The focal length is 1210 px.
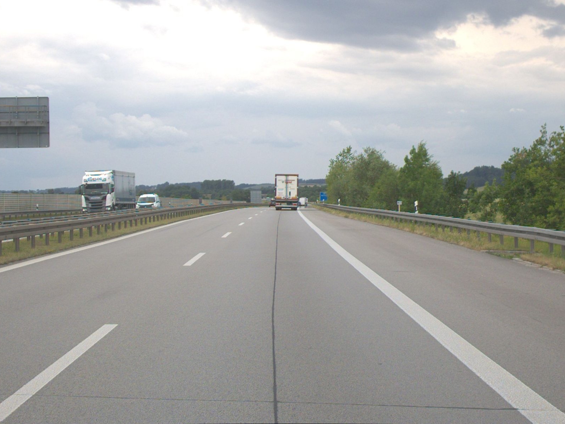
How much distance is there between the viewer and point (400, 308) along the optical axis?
16290mm

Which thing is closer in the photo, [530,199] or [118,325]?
[118,325]

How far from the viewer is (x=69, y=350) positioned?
38.1ft

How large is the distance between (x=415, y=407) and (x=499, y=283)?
1274 centimetres

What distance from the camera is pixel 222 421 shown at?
8.04 meters

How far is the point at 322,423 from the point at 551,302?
10094 millimetres

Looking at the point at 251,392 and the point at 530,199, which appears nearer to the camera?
the point at 251,392

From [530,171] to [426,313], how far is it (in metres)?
29.2

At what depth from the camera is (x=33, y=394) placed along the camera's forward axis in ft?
29.6

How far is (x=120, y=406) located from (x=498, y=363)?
13.0 feet

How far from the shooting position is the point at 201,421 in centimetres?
816

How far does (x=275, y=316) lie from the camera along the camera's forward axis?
1498 centimetres

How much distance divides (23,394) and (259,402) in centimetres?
178

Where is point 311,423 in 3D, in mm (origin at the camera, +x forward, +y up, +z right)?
(7993, -1384, 195)

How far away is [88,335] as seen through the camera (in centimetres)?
1271

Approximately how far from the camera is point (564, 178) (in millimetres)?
42021

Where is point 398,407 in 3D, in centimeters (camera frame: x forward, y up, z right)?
(872, -140, 83)

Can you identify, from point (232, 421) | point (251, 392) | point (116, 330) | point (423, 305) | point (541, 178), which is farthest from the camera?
point (541, 178)

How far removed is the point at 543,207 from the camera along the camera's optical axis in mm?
42137

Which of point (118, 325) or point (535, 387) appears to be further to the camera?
point (118, 325)

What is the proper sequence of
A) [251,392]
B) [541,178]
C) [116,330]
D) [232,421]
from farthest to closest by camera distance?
[541,178]
[116,330]
[251,392]
[232,421]

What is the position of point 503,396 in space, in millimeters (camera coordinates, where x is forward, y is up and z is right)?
(9114, -1380, 1660)

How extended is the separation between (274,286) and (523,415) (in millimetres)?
11281
